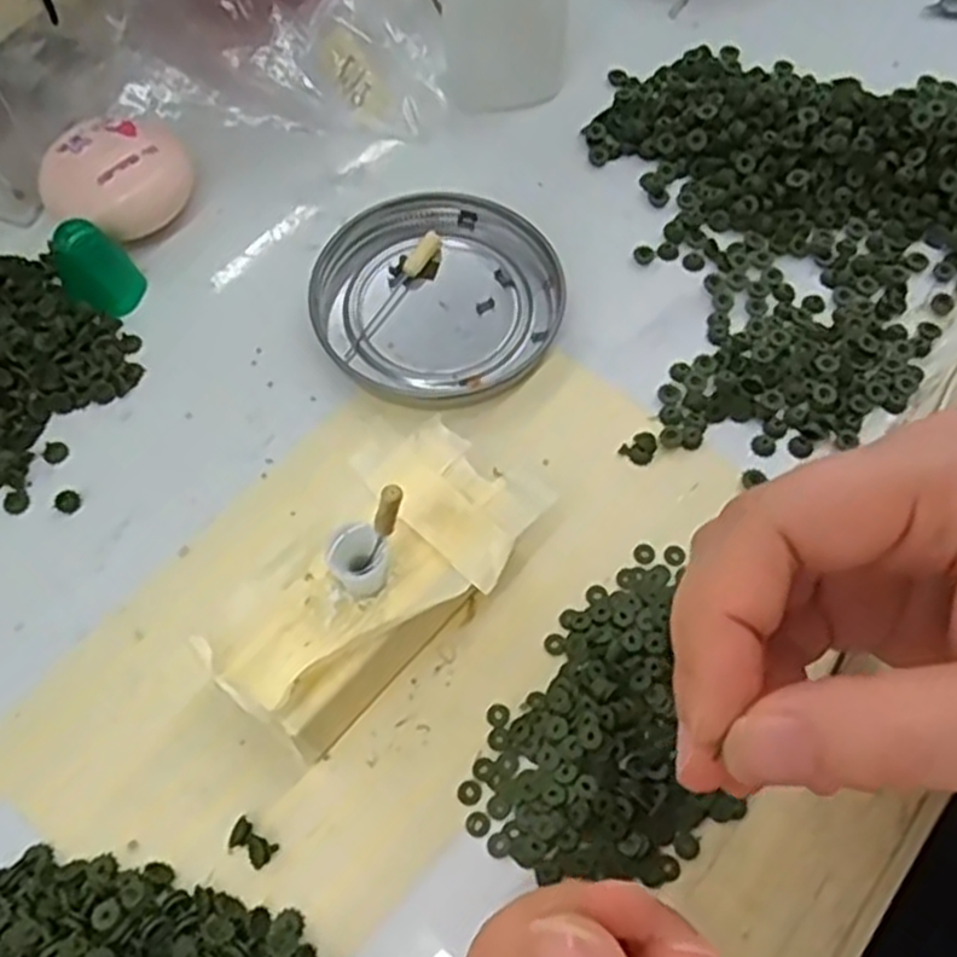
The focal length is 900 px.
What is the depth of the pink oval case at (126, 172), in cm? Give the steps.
Endpoints: (38, 180), (194, 180)
True size ≈ 5.3 cm
Apparent size = 194 - 38 = 156 px
Distance = focal length * true size / apparent size = 900 * 5.3 / 156 = 30.6 cm
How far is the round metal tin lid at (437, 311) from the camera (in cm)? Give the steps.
Endpoints: (308, 298), (566, 298)
True size ≈ 8.3 cm
Apparent size = 566 - 308 = 258 px
Distance = focal length * true size / apparent size = 900 * 8.3 / 258 = 29.0 cm
